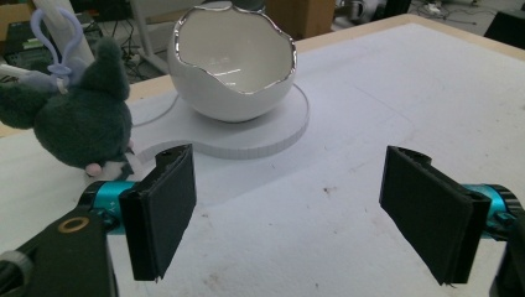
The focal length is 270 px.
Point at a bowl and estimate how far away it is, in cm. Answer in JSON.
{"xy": [232, 64], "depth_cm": 33.3}
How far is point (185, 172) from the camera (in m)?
0.091
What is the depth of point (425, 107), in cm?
36.3
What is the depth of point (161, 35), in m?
2.168
